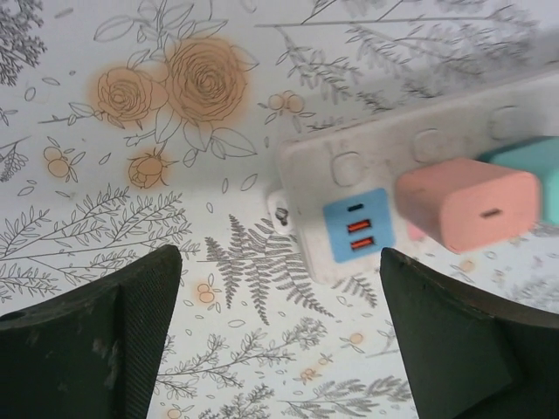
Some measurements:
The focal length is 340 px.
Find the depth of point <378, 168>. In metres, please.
0.170
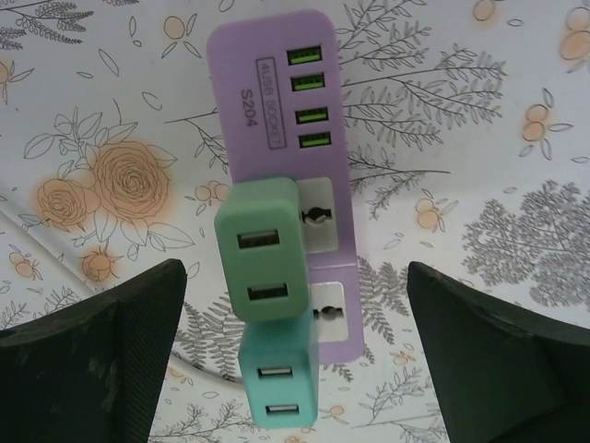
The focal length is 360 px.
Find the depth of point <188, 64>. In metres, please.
0.164
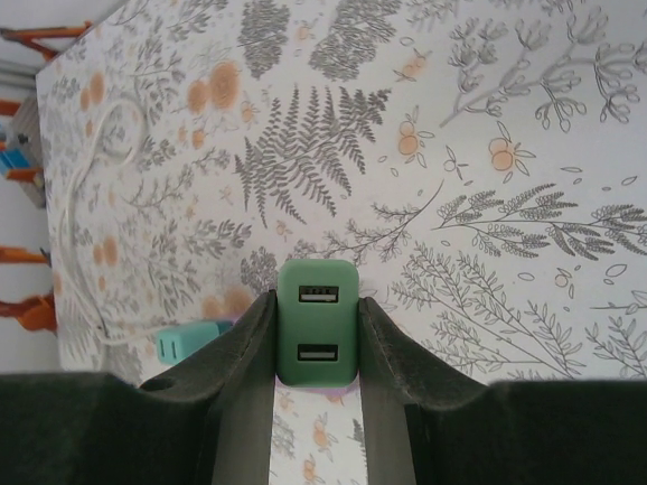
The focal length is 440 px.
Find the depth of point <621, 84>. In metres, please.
0.194
